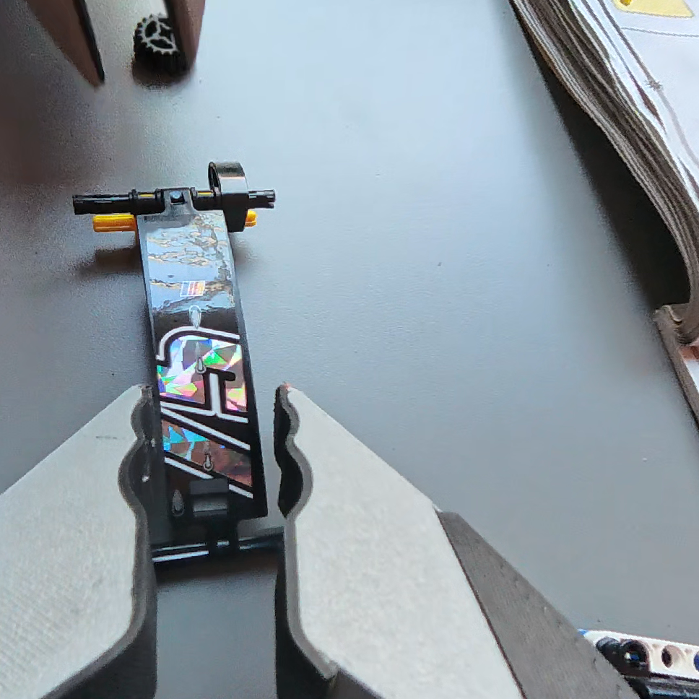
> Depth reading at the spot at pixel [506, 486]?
Looks like 17.5 centimetres.
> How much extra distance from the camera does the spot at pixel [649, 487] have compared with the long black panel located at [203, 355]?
It's 4.6 centimetres farther away.
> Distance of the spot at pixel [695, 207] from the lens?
20.6 centimetres from the camera.
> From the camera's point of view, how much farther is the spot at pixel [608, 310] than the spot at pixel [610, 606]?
Estimated 4.6 centimetres.
